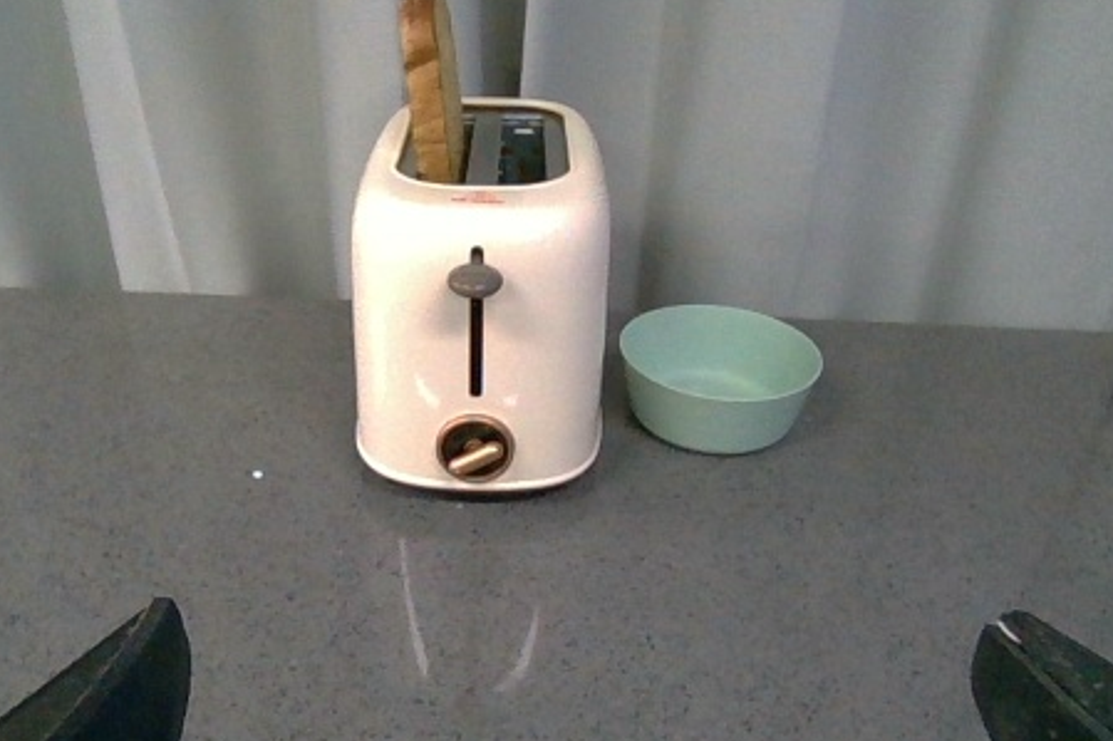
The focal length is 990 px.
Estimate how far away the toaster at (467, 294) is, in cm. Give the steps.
Actual size ≈ 12.3 cm
Opposite edges: (353, 294), (606, 294)
Size in the image = 606 − 353 = 253 px
Distance = focal length × actual size / size in the image = 990 × 12.3 / 253 = 48.1 cm
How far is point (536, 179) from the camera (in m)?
0.50
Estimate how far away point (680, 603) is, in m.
0.47
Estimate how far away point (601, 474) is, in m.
0.56
